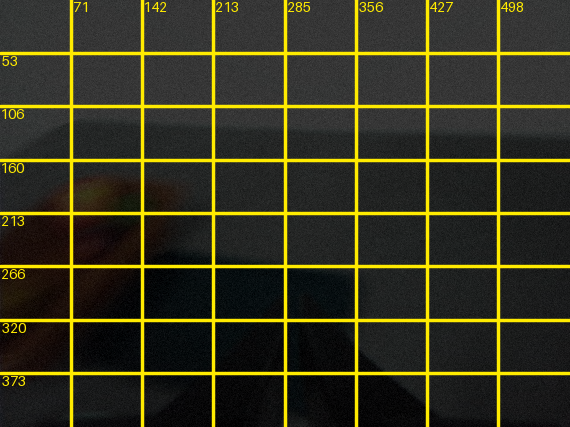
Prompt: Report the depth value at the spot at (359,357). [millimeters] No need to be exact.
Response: 84 mm

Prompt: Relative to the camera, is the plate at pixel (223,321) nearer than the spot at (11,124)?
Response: yes

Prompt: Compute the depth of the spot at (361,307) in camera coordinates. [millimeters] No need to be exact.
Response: 428 mm

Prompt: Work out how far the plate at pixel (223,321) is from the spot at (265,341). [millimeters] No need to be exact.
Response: 357 mm

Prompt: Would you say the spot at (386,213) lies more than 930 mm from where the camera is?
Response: no

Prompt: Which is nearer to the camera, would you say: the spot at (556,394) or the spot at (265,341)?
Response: the spot at (265,341)

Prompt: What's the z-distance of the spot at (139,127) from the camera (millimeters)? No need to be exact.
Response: 878 mm

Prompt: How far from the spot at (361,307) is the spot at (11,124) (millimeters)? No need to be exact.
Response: 1026 mm

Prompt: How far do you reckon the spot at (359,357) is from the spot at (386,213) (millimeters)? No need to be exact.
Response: 480 mm

